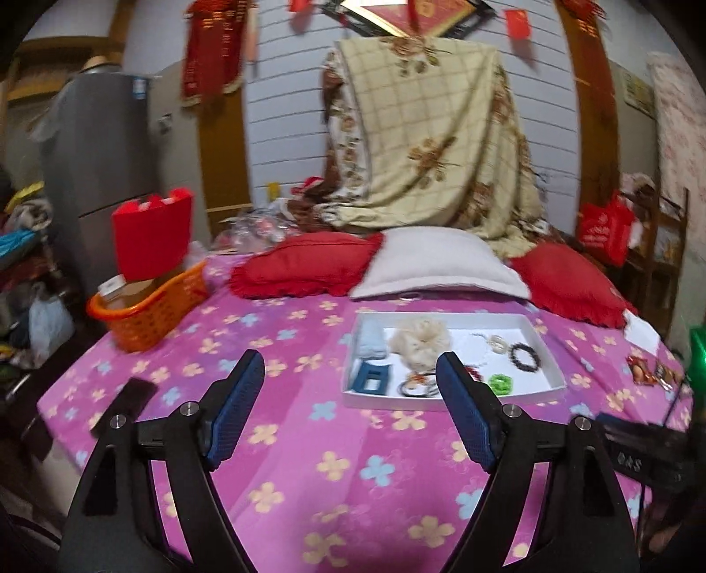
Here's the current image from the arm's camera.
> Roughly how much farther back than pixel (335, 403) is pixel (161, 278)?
0.134 m
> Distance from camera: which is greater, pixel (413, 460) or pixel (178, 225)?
pixel (178, 225)
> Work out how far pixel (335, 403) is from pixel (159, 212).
0.482 m
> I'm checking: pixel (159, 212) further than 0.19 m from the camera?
yes
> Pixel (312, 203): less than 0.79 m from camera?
no
